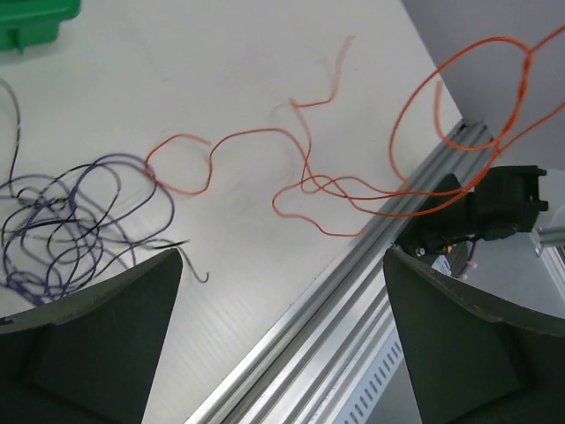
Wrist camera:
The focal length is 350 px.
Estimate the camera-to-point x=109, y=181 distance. 0.306 meters
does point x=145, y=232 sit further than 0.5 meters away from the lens no
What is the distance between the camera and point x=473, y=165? 0.632 meters
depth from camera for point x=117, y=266 0.298 meters
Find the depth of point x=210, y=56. 0.384 meters
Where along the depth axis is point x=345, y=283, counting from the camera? 0.426 meters
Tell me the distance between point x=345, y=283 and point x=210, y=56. 0.308 meters
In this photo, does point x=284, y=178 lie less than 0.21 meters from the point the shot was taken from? no
